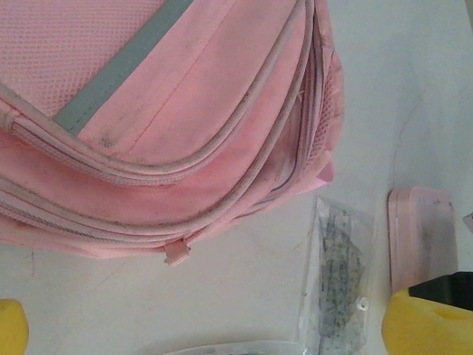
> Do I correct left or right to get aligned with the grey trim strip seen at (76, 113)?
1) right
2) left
2
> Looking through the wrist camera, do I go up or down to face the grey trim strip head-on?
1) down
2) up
2
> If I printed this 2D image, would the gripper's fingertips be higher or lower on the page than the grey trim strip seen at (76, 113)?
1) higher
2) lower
2
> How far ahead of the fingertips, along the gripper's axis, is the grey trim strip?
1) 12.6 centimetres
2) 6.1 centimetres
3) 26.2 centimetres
2
